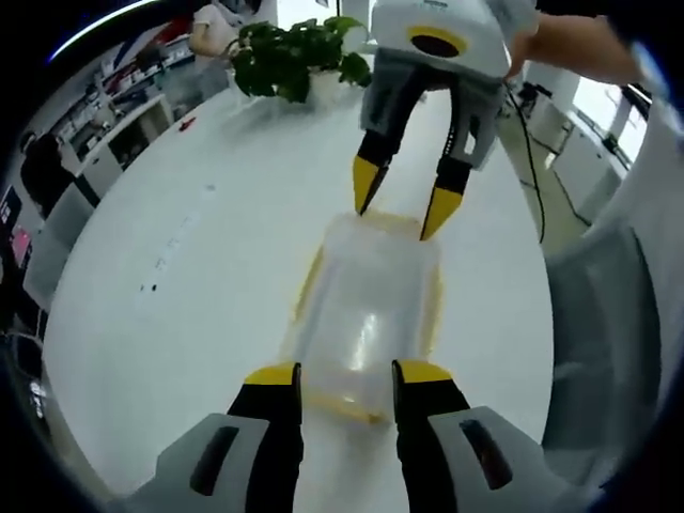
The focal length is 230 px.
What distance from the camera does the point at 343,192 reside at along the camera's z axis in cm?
33.7

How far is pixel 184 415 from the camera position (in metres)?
0.165

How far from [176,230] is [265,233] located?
0.593 feet

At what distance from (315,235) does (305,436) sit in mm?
241

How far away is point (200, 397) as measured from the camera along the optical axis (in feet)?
0.596

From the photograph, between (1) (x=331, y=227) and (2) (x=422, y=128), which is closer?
(1) (x=331, y=227)

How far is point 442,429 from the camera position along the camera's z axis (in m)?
0.049

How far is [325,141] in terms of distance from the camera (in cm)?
41.9

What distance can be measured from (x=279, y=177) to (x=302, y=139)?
13.4cm

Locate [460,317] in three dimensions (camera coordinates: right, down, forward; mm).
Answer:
(130, 71, 235)

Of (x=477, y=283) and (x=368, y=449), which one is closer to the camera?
(x=368, y=449)

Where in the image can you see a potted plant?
(299, 59)

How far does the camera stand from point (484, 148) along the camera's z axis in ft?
0.386

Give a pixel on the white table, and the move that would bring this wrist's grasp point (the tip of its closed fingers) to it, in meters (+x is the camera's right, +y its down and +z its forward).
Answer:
(192, 267), offset (-0.219, -0.036, 0.145)

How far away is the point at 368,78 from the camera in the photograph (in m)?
0.591

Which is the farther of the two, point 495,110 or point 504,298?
point 504,298

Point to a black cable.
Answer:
[533, 171]

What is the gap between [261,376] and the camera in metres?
0.088

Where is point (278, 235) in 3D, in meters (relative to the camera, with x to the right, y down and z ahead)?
(-0.094, -0.029, 0.296)

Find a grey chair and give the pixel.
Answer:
[609, 320]

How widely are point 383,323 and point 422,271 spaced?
3.22 inches

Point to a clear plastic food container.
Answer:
(369, 310)
